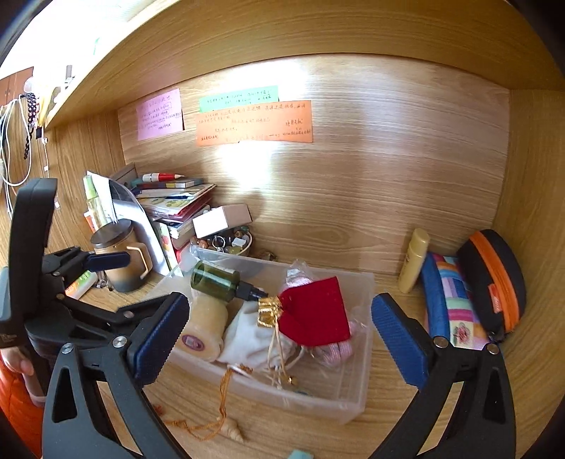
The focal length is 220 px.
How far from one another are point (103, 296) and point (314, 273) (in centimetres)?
39.6

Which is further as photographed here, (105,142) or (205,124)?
(105,142)

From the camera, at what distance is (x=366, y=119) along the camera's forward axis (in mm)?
249

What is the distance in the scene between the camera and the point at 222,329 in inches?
9.13

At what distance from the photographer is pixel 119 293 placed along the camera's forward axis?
1.062 feet

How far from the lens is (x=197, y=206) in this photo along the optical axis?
354 millimetres

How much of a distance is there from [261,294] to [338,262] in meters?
0.173

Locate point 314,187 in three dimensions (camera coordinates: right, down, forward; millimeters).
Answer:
(54, -72, 326)

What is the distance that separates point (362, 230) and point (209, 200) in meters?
0.282

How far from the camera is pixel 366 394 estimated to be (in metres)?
0.122

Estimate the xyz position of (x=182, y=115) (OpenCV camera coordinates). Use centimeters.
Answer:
(-18.0, -22.2, 33.2)

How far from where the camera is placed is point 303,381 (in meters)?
0.203

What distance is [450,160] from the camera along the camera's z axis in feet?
0.740

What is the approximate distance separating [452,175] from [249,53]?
321 mm

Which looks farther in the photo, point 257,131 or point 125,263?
point 257,131

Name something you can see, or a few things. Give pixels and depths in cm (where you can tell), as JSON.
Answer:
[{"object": "dark green bottle", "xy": [215, 281], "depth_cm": 24.7}, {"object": "clear plastic bin", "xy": [299, 395]}, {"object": "tassel charm", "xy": [212, 424]}, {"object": "red pouch", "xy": [314, 318], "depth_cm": 19.0}]

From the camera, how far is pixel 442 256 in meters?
0.268
